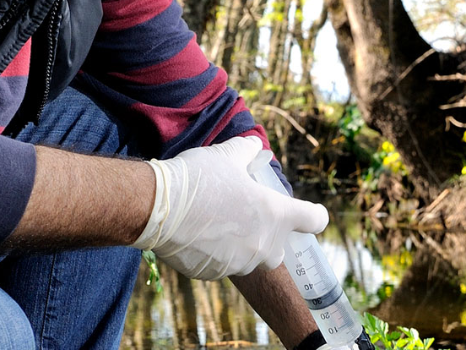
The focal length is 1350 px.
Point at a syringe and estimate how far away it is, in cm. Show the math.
Pixel: (312, 272)
Edge pixels: (257, 155), (348, 345)
Span in the image = sqrt((348 - 257)^2 + (345 - 155)^2) = 211 px
Physical span: about 20.7 cm
Distance = focal length * physical span / span in the image = 1350 * 20.7 / 211 = 132.4 cm
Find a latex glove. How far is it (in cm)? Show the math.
Pixel: (221, 213)
Edge pixels: (154, 208), (326, 223)
Span in the image = sqrt((326 - 154)^2 + (223 - 208)^2) = 173 px
Physical span: about 15.8 cm
Distance = focal length * physical span / span in the image = 1350 * 15.8 / 173 = 123.3 cm
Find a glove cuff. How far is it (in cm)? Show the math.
Pixel: (156, 210)
Edge pixels: (148, 249), (162, 165)
Span in the image = sqrt((162 - 148)^2 + (249 - 165)^2) = 85 px
Physical span: about 7.6 cm
Distance = focal length * physical span / span in the image = 1350 * 7.6 / 85 = 120.7 cm
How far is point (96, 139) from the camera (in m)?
1.401
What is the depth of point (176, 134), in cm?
143.1
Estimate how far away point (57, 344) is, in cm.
132.5
